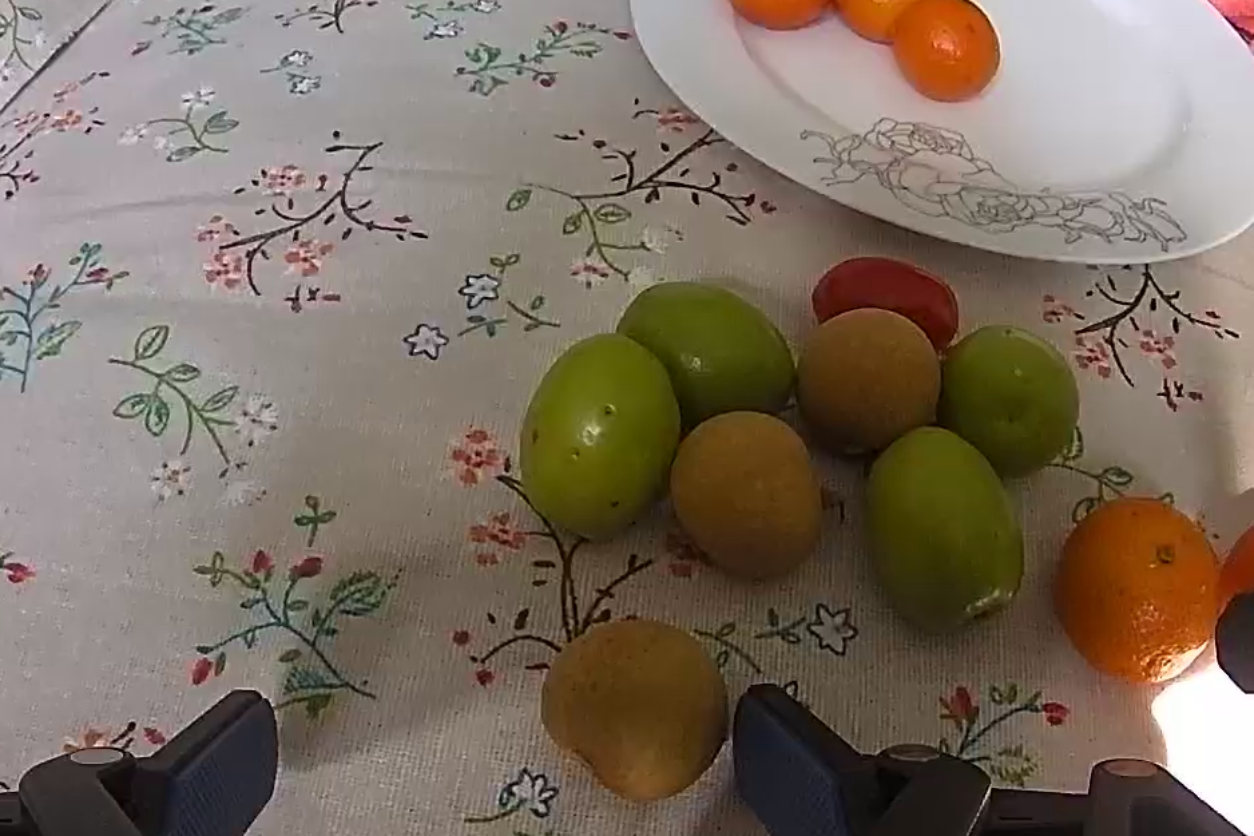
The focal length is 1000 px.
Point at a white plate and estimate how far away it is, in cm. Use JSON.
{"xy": [1129, 119], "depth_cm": 23.8}
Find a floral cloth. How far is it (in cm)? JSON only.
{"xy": [104, 367], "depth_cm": 21.6}
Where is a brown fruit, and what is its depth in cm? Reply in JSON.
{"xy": [631, 698], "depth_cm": 14.7}
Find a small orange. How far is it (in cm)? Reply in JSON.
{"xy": [1137, 583], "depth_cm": 14.7}
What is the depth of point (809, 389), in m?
0.178
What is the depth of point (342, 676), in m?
0.175
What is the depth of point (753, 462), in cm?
16.7
